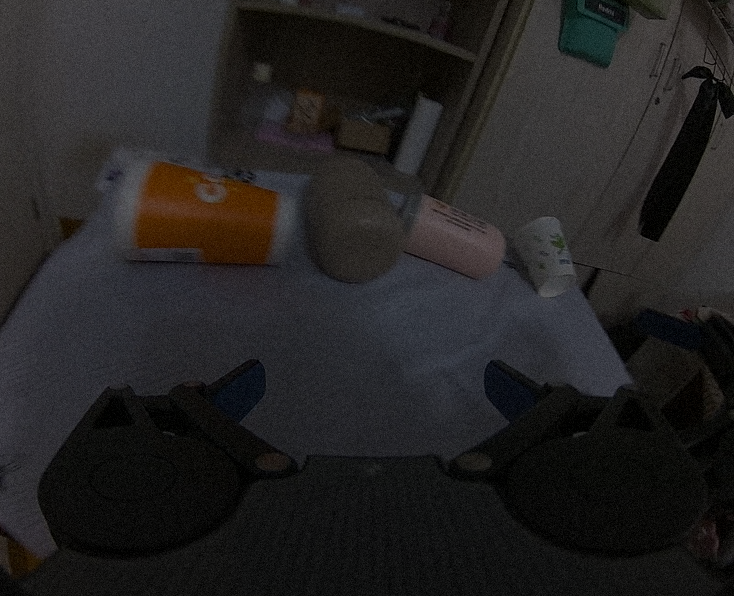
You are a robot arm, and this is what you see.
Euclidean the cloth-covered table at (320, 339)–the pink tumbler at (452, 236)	167mm
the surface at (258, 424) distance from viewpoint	179mm
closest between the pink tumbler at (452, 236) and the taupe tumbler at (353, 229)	the taupe tumbler
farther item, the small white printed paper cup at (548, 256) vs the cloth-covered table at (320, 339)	the small white printed paper cup
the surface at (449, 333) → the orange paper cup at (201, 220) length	216mm
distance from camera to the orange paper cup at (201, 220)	220mm
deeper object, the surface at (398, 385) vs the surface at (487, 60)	the surface at (487, 60)
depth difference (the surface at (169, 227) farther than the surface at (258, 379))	82mm
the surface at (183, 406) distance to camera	76mm
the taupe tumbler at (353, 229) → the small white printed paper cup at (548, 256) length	248mm
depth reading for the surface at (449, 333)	282mm
